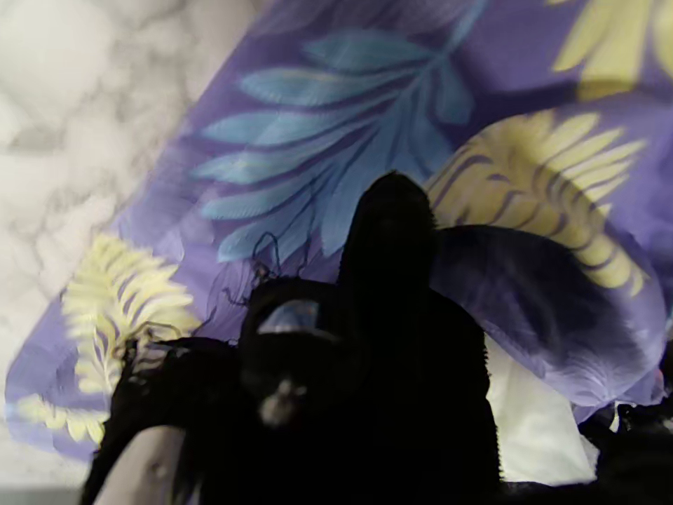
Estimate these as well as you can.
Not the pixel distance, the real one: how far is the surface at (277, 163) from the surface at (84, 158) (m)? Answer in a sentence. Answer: The direct distance between the surface at (277, 163) and the surface at (84, 158) works out to 0.056 m.
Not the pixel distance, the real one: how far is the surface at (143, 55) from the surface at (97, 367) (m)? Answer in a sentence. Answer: The direct distance between the surface at (143, 55) and the surface at (97, 367) works out to 0.173 m.
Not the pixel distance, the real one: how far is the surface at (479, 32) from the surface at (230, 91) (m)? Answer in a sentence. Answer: The direct distance between the surface at (479, 32) and the surface at (230, 91) works out to 0.067 m.
